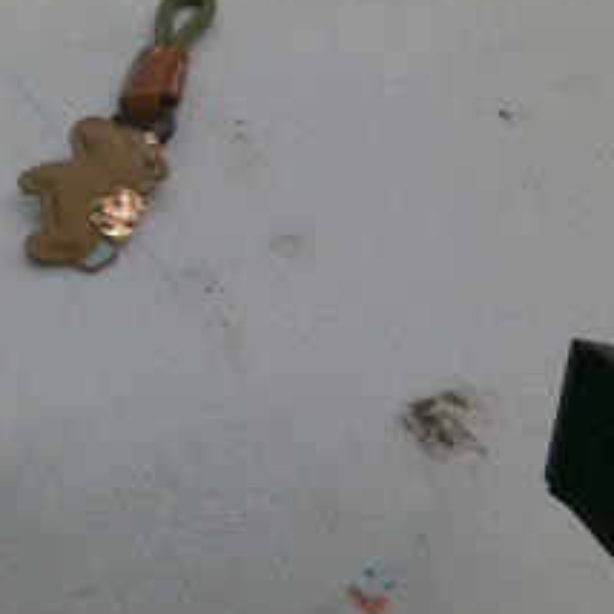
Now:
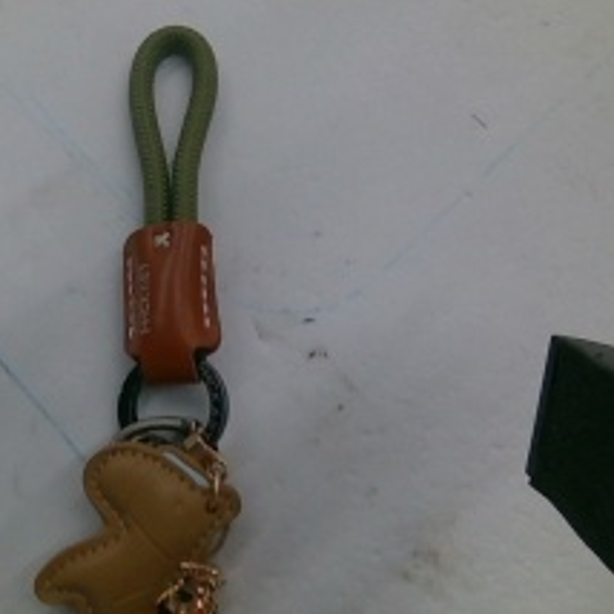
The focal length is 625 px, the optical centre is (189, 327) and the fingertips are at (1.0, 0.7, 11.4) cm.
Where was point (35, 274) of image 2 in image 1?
[72, 72]
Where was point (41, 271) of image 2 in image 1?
[76, 71]
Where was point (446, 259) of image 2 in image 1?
[339, 115]
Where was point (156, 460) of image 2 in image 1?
[120, 131]
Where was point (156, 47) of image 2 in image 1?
out of view
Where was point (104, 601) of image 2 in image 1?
[63, 190]
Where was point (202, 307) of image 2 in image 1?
[172, 81]
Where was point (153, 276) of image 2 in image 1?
[147, 66]
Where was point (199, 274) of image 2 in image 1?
[176, 69]
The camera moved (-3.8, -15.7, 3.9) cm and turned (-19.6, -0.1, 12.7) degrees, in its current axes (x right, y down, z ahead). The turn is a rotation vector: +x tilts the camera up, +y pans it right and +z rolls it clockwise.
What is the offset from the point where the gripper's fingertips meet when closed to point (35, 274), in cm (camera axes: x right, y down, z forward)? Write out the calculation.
Match in image 1: (72, 72)
Lens distortion: small
Without the rotation = (72, 72) rotated by (19.6, 0.1, -12.7) degrees = (-46, -185)
Parallax in y = -185 - 274 = -459 px
Pixels from centre = -185 - 327 = -512 px
Depth = (focal length × move down - pixels from centre × move ahead) / parallax = (625 × (-15.7) - (-512) × 3.9) / (-459) = (-9812.5 - (-1996.8)) / (-459) = -7815.7 / (-459) = 17.0 cm
Right of the camera = (x - centre x) × depth / focal length = (35 - 189) × 17.0 / 625 = -4.2 cm
Down from the camera = (y - centre y) × depth / focal length = (274 - 327) × 17.0 / 625 = -1.4 cm
From the fingertips = (right, down, depth) - fingertips = (-4.2, -1.4, 17.0) - (1.0, 0.7, 11.4) = (-5.2, -2.1, 5.6) cm
Between the fingers? no
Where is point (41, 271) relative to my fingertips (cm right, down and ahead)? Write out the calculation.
Match in image 1: (76, 71)
Lens distortion: small
Without the rotation = (76, 71) rotated by (19.6, 0.1, -12.7) degrees = (-42, -188)
Parallax in y = -188 - 271 = -459 px
Pixels from centre = -188 - 327 = -515 px
Depth = (focal length × move down - pixels from centre × move ahead) / parallax = (625 × (-15.7) - (-515) × 3.9) / (-459) = (-9812.5 - (-2008.5)) / (-459) = -7804 / (-459) = 17.0 cm
Right of the camera = (x - centre x) × depth / focal length = (41 - 189) × 17.0 / 625 = -4.0 cm
Down from the camera = (y - centre y) × depth / focal length = (271 - 327) × 17.0 / 625 = -1.5 cm
From the fingertips = (right, down, depth) - fingertips = (-4.0, -1.5, 17.0) - (1.0, 0.7, 11.4) = (-5.0, -2.2, 5.6) cm
Between the fingers? no
